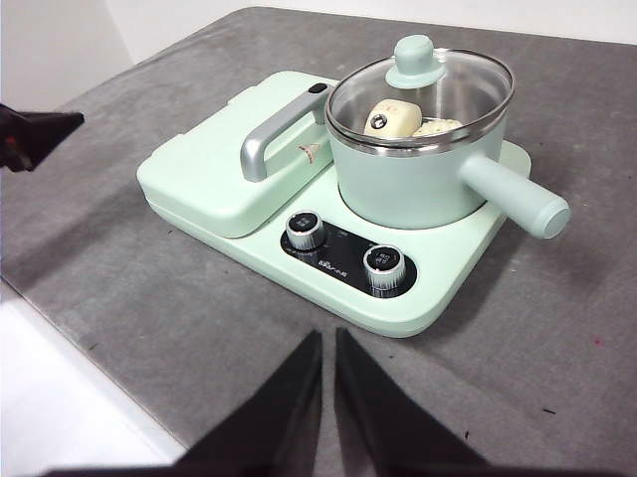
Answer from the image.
Give me the difference in range between the spot at pixel (307, 81) and the steamer @ (408, 184), the first being farther. I need it in inches. Roughly is fine. Tell me briefly.

Close to 7 inches.

Which of the spot at pixel (41, 54) and the smooth cream bun @ (391, 118) is the camera farther from? Tell me briefly.

The spot at pixel (41, 54) is the more distant one.

How far into the scene is the spot at pixel (318, 39), counting from the camera, in inches? Roughly is fine. Tell me briefly.

The camera is 34 inches from the spot at pixel (318, 39).

distance from camera to the spot at pixel (118, 113), in inches? Roughly is fine. Tell me briefly.

31 inches from the camera.

From the camera, how far is the spot at pixel (161, 235), in inches? Roughly is fine. Tell me briefly.

Maybe 21 inches.

Which is at less depth: the spot at pixel (59, 125) or the spot at pixel (613, 388)? Tell me briefly.

The spot at pixel (613, 388).

Next, the distance between the smooth cream bun @ (391, 118) and the steamer @ (408, 184). I need it in inches. Roughly is fine. Tell me briefly.

Best guess: 3 inches.

